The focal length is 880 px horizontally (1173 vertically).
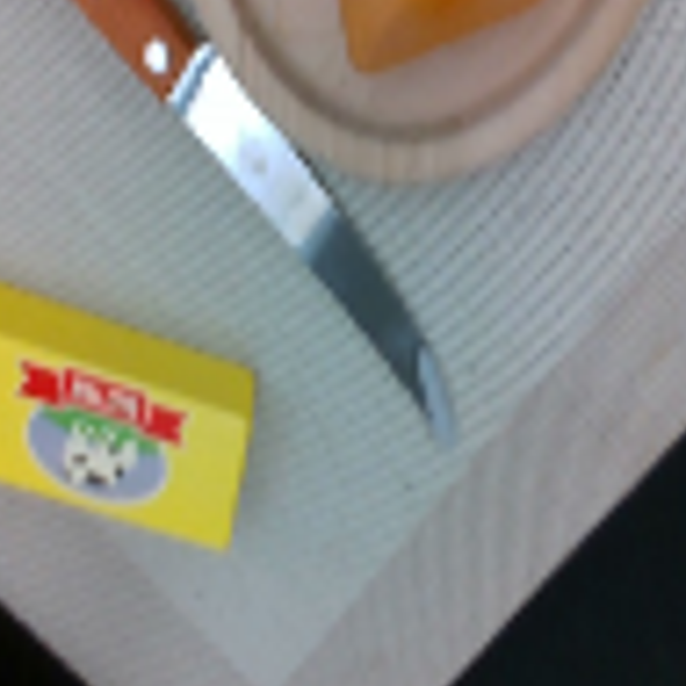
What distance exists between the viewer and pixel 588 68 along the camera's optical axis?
236 millimetres

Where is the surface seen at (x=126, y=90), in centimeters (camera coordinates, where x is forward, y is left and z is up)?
(25.2, 6.3, 5.5)

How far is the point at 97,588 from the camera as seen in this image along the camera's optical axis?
12.04 inches

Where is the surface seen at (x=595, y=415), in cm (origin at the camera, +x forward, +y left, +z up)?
(28.7, -8.1, -1.7)

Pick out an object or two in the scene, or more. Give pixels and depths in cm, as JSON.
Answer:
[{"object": "knife", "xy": [249, 148], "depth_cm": 24.9}]

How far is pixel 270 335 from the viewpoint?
0.276 m

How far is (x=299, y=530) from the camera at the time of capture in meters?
0.300

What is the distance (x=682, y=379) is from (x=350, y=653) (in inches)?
5.19

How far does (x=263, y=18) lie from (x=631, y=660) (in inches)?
8.28

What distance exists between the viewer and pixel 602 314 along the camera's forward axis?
0.275 m

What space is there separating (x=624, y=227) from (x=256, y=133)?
110mm

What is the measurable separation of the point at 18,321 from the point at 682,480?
0.216 m

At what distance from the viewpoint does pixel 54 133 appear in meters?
0.255

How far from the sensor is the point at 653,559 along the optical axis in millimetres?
307

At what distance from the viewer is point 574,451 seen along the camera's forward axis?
0.955 ft
